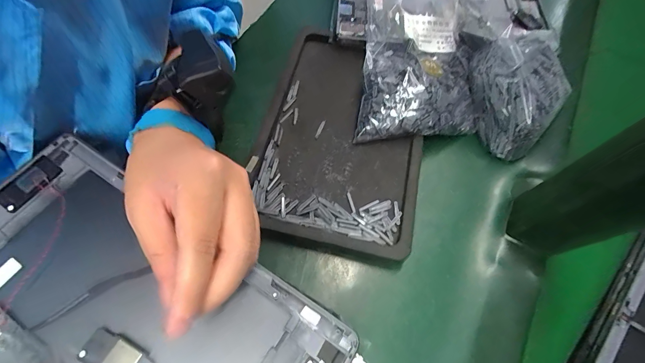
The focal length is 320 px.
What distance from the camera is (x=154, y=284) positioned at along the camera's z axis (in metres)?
0.201

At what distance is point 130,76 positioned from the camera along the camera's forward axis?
9.35 inches

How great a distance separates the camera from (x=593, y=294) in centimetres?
25.6

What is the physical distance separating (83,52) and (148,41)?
0.053 m

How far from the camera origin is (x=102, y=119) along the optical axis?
0.825 ft

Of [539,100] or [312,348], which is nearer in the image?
[312,348]

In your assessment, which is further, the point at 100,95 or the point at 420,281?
the point at 420,281

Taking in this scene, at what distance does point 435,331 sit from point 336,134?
0.628ft

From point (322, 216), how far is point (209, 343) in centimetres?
13.2

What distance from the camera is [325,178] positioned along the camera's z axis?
304 mm

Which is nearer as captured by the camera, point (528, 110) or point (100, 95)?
point (100, 95)

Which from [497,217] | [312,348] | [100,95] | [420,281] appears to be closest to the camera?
[312,348]

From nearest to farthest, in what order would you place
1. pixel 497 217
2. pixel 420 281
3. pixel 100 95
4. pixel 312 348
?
pixel 312 348 → pixel 100 95 → pixel 420 281 → pixel 497 217

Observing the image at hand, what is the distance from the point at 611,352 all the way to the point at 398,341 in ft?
0.530

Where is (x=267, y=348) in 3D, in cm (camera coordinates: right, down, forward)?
(-3.2, 9.7, 18.9)

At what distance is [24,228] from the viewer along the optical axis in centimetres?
21.3

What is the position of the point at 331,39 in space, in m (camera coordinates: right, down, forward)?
(0.010, -0.161, 0.368)

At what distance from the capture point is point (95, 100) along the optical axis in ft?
0.788

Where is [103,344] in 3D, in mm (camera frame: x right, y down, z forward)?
(-124, 92, 183)

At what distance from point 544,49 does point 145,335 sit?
0.419 meters

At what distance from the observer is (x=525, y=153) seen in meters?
0.318

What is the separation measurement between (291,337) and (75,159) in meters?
0.199

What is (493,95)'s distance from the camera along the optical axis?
0.304m
